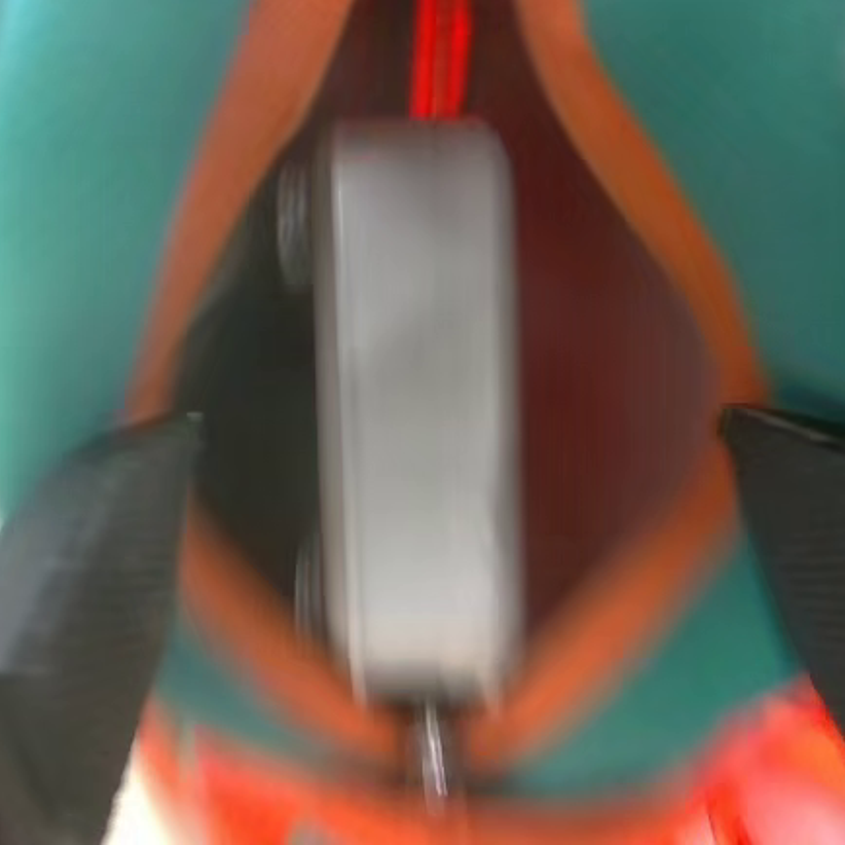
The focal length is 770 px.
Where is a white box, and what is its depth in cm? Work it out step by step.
Position in the image: (413, 396)
Edge pixels: (411, 121), (425, 705)
Size in pixels = √((425 − 411)² + (705 − 121)²) = 584 px
Actual size ≈ 7.7 cm
Distance from the camera = focal length × actual size / size in pixels = 770 × 7.7 / 584 = 10.2 cm
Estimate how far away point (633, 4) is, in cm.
7.5
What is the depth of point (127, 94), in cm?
7.9
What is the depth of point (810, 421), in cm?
8.5
